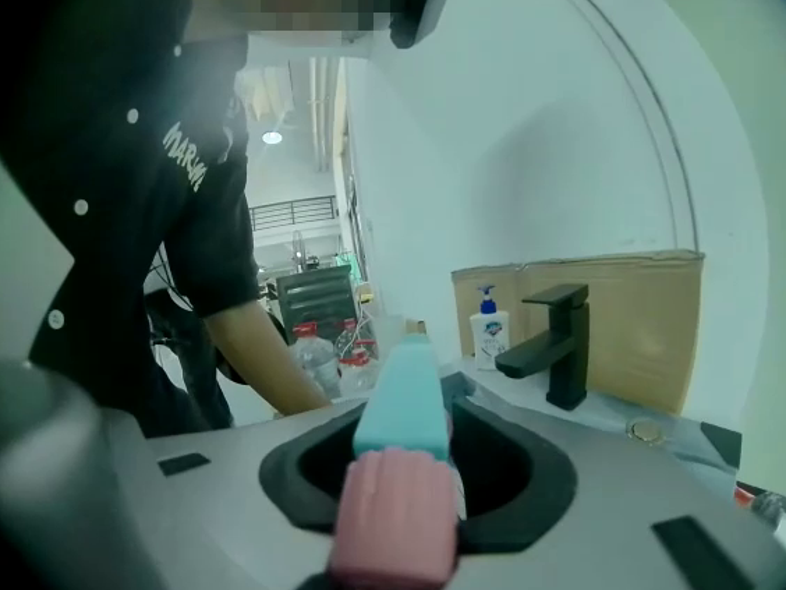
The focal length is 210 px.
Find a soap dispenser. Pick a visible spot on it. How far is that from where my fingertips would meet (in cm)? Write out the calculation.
Where the fingertips would meet: at (407, 392), depth ~ 10.7 cm
Soap dispenser: at (489, 325), depth ~ 39.5 cm
Forward = object depth - fingertip depth = 39.5 - 10.7 = 28.8 cm
Right of the fingertips ~ 14.1 cm
Down from the fingertips ~ 0.8 cm
Straight-line distance = sqrt(forward**2 + right**2 + down**2) = sqrt(28.8**2 + 14.1**2 + 0.8**2) = 32.1 cm
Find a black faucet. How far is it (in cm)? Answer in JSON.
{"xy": [560, 348], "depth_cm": 21.5}
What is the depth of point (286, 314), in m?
1.162
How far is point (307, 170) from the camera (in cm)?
449.8
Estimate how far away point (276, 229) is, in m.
4.399
